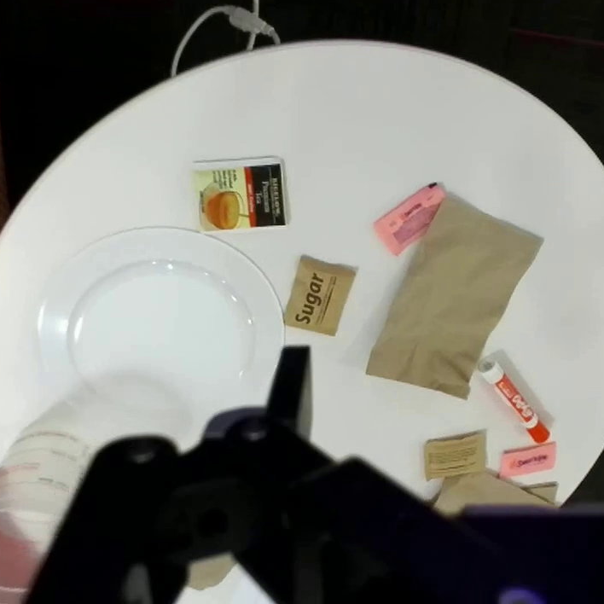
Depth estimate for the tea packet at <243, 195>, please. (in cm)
46.8 centimetres, roughly.
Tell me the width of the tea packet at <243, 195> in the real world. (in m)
Around 0.061 metres across.
